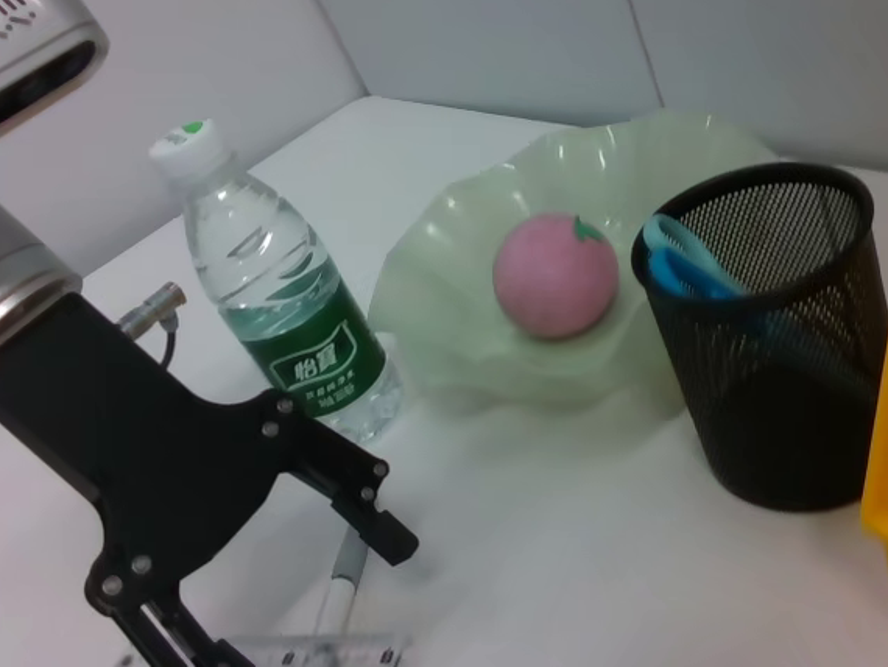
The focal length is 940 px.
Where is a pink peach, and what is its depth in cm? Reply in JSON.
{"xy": [555, 275], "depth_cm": 46.1}
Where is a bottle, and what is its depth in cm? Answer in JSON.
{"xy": [281, 295], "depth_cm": 43.6}
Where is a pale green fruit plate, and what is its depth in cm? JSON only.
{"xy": [452, 231], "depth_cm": 54.1}
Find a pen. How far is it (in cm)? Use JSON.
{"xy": [345, 588], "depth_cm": 39.8}
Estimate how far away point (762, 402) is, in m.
0.33
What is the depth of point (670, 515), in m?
0.37
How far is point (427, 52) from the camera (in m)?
0.80
